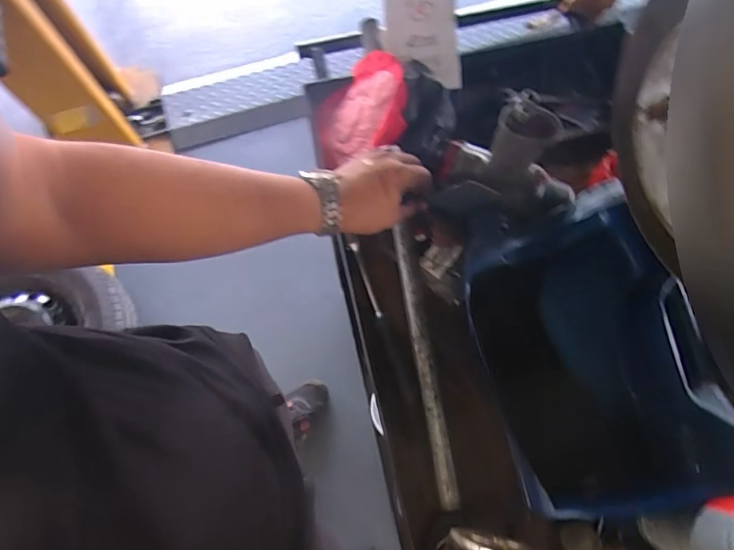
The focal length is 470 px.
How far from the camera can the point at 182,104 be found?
1628 millimetres

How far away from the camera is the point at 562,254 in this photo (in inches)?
22.84

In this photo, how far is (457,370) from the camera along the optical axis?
56.3cm

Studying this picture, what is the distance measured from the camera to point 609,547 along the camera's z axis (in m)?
0.484

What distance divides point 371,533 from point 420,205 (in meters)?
0.963

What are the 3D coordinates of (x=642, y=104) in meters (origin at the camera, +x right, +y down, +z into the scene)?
(0.152, -0.094, 0.263)

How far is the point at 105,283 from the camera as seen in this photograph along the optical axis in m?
1.285

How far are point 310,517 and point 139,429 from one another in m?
0.268

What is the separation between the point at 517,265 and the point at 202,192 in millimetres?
389

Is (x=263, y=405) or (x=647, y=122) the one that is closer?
(x=647, y=122)

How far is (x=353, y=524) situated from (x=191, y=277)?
2.959ft

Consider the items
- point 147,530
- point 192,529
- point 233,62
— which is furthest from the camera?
point 233,62

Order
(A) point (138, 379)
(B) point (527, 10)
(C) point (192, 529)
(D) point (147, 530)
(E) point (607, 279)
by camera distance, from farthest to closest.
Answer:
(B) point (527, 10)
(E) point (607, 279)
(A) point (138, 379)
(C) point (192, 529)
(D) point (147, 530)

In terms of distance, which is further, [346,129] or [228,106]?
[228,106]

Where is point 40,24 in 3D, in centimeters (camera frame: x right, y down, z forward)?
(-76.7, -58.8, 111.8)

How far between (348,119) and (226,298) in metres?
1.075

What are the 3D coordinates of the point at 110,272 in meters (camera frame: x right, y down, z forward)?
(-0.733, -0.007, 1.350)

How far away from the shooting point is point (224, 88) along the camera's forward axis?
163.7 cm

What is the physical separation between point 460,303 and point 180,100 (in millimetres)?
1452

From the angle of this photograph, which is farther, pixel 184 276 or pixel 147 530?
pixel 184 276

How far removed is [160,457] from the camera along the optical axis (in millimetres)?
283

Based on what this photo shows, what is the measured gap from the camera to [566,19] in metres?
0.713

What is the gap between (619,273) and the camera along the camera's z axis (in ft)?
1.825
